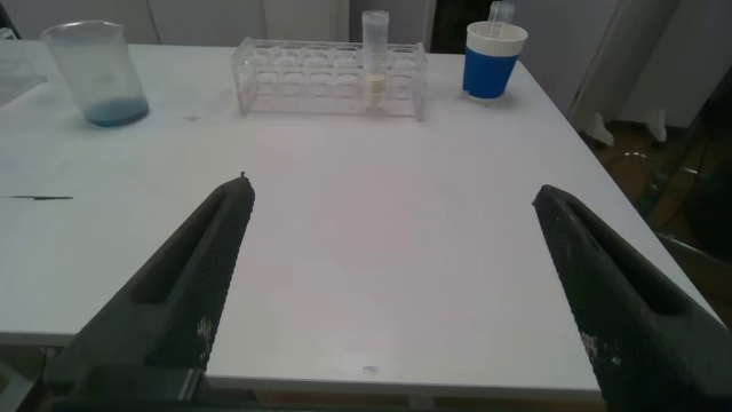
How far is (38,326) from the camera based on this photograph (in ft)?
0.847

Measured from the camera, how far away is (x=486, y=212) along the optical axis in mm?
353

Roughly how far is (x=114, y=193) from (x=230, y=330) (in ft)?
0.684

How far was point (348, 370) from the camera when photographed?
0.788 feet

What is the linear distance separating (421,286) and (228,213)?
0.215 m

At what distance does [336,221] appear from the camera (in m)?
0.342

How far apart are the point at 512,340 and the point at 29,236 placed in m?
0.407

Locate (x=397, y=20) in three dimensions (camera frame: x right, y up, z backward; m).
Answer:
(0.112, 0.619, -1.207)

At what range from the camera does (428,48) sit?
1204 millimetres

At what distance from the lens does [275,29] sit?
1274mm

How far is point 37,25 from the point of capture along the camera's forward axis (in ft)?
3.993

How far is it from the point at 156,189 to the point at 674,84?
7.072 feet

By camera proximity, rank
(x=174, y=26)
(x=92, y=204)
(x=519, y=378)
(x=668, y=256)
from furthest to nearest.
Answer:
(x=174, y=26) → (x=92, y=204) → (x=668, y=256) → (x=519, y=378)

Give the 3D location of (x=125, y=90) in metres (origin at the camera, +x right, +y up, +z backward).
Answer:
(-0.285, 0.142, -0.440)

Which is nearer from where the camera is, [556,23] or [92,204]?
[92,204]

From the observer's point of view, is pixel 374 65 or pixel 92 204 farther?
pixel 374 65

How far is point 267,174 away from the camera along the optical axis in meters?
0.390

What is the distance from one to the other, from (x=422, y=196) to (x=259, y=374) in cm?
21.8

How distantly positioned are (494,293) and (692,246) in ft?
4.316

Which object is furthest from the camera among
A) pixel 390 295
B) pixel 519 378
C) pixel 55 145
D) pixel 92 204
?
pixel 55 145

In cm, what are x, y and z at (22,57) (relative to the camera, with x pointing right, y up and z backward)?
(-55.2, 24.6, -59.5)

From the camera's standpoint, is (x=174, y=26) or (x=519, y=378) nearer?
(x=519, y=378)

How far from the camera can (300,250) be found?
0.315 metres
